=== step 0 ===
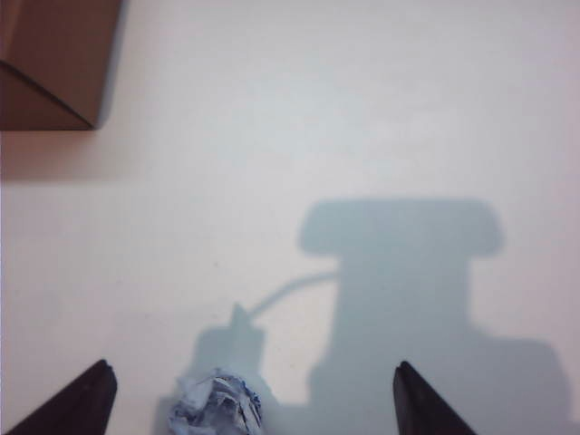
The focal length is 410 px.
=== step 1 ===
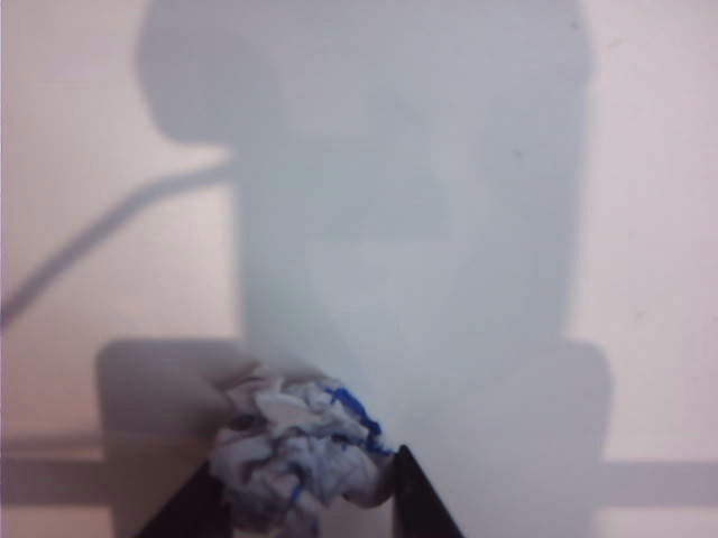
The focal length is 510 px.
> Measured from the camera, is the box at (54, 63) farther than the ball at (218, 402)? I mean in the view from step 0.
yes
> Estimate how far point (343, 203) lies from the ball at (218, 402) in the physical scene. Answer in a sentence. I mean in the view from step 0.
Taking depth into account, the ball at (218, 402) and point (343, 203) are 3.9 in apart.
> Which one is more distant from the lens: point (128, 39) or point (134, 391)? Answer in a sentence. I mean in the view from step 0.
Of point (128, 39) and point (134, 391), the camera is farther from point (128, 39).
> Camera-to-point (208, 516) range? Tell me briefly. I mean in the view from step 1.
The camera is separated from point (208, 516) by 3.1 in.
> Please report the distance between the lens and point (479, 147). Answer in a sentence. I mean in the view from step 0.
Seen from the camera, point (479, 147) lies at a depth of 7.4 in.
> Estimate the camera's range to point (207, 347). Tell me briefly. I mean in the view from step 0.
Point (207, 347) sits 7.4 in from the camera.
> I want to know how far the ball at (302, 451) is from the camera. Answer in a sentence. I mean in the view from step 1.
The ball at (302, 451) appears at a camera distance of 3.8 in.
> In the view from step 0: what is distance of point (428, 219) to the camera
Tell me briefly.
Point (428, 219) is at a depth of 7.3 in.
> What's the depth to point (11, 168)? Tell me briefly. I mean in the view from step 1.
The camera is separated from point (11, 168) by 4.1 in.
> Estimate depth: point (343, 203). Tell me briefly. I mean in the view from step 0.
Along the camera's viewing axis, point (343, 203) is 7.6 in out.
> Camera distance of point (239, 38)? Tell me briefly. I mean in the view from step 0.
The camera depth at point (239, 38) is 8.7 in.
